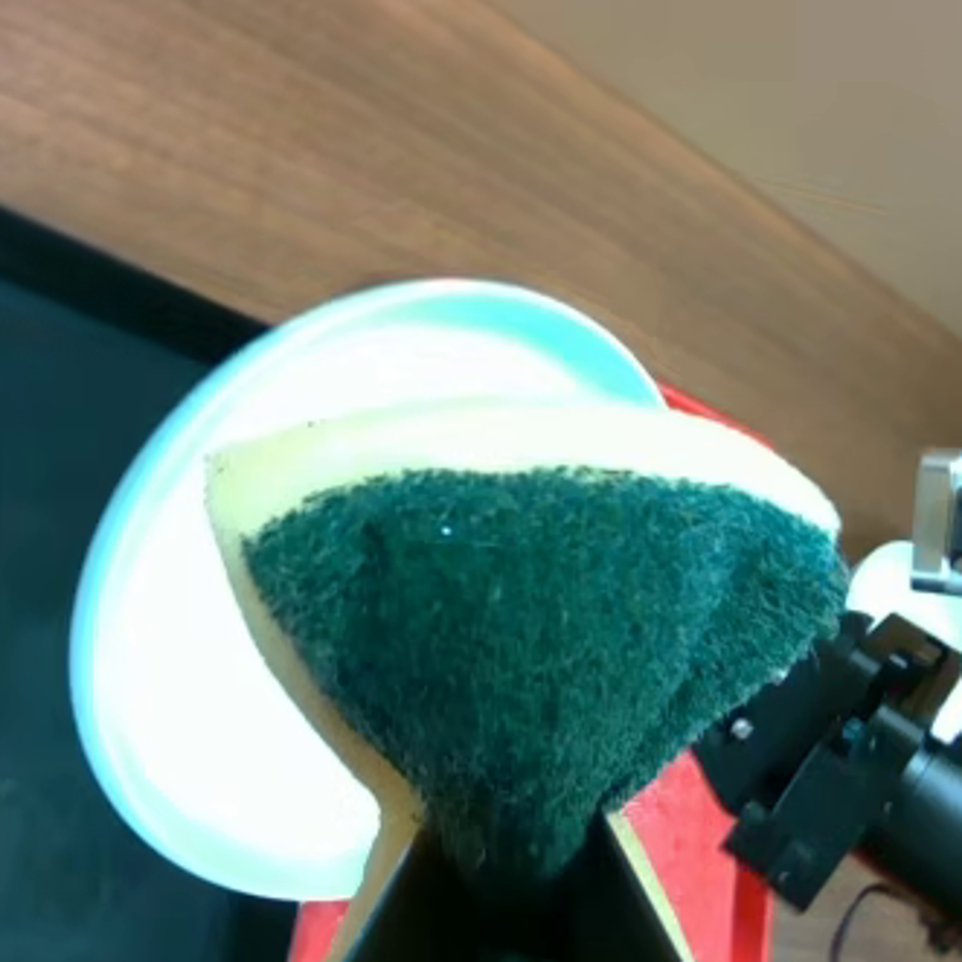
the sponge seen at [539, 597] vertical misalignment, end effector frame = Up 32 mm.
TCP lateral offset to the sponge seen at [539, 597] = Right 3 mm.
